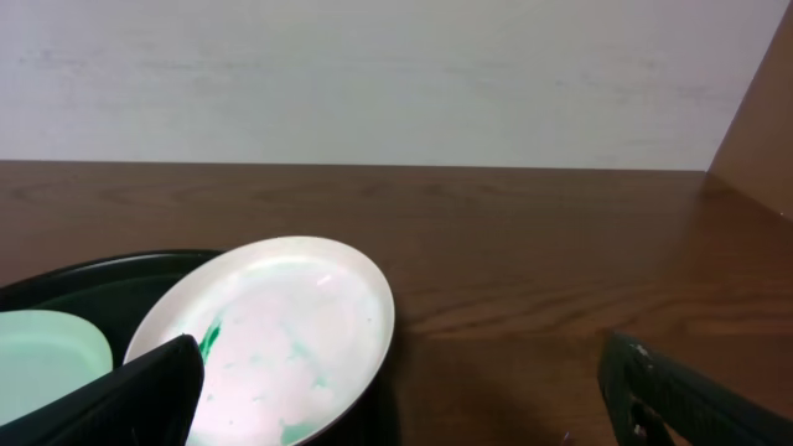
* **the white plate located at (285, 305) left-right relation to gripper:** left
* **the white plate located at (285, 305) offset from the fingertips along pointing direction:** 181 mm
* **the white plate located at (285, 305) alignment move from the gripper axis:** left by 83 mm and down by 115 mm
